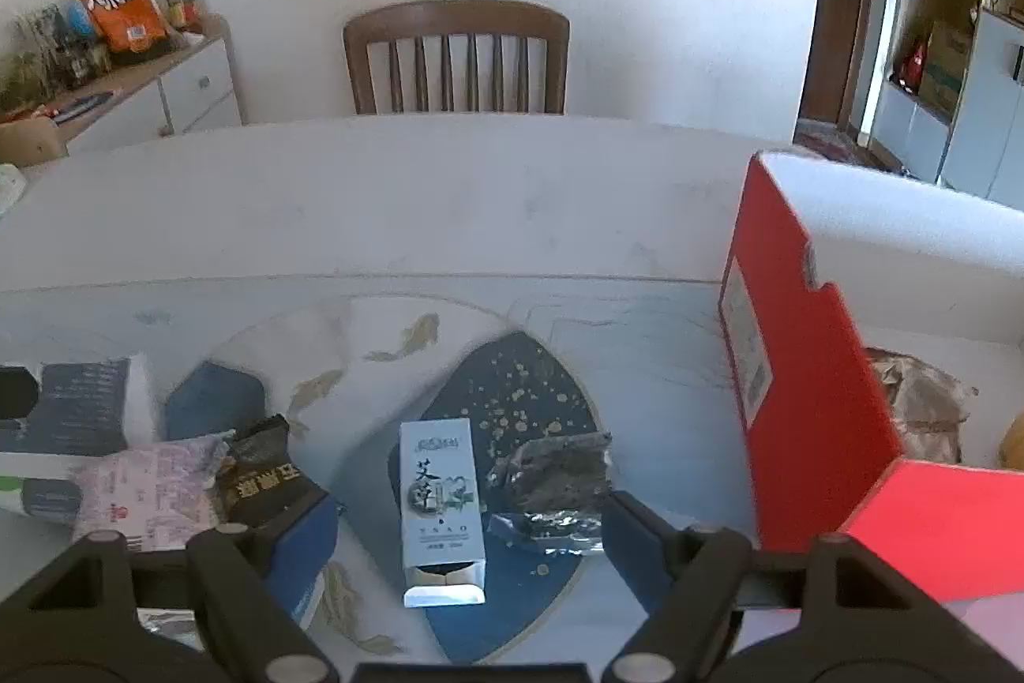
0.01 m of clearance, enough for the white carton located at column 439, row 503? no
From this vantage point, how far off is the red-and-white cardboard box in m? approximately 0.309 m
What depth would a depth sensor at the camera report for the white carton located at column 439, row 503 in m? approximately 0.226 m
